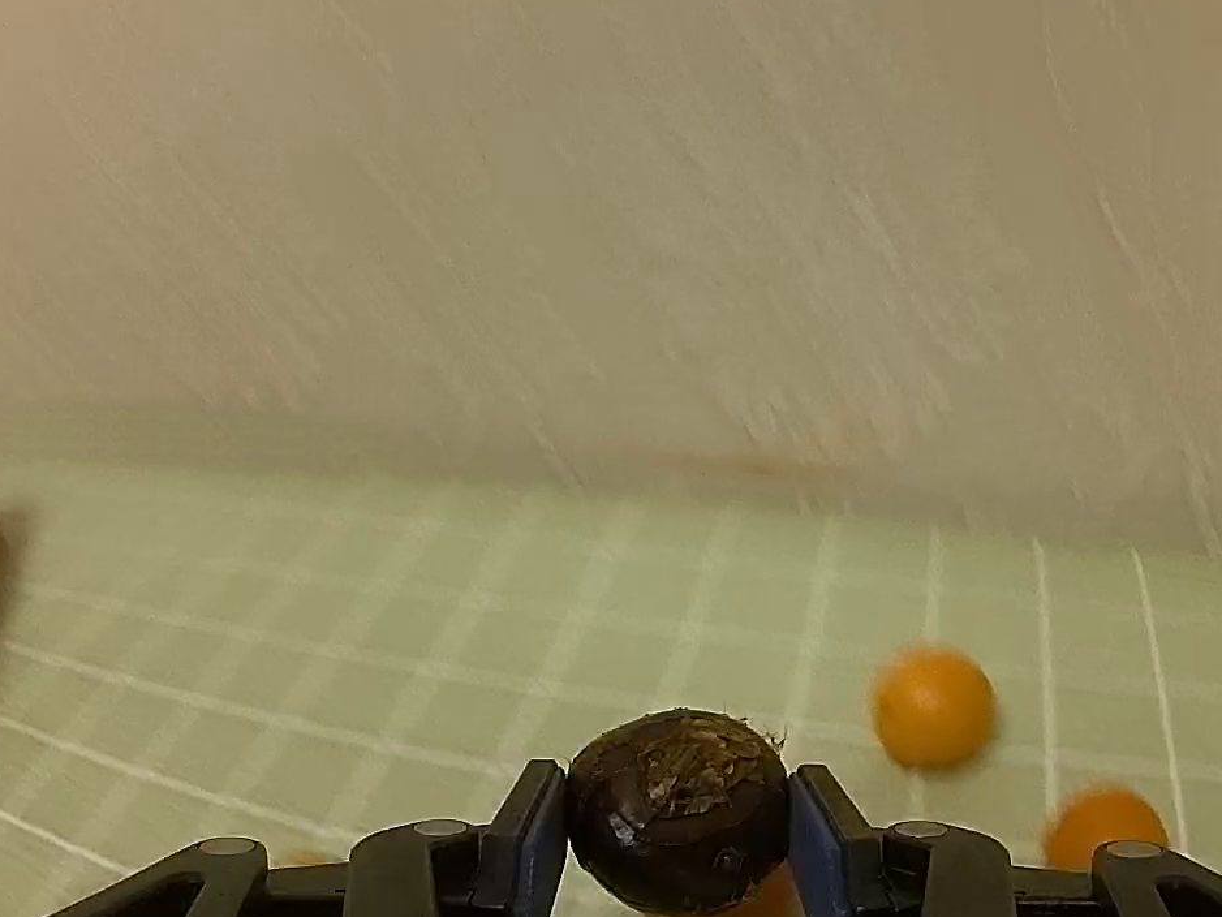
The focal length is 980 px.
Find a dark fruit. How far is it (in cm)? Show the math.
Pixel: (676, 796)
Opposite edges: (678, 709), (678, 915)
Span in the image = 915 - 709 = 206 px
Real span ~ 3.0 cm
Depth = focal length * real span / span in the image = 980 * 3.0 / 206 = 14.3 cm
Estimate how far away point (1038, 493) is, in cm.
35.9
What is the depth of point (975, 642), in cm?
30.1
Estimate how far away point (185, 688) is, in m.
0.299
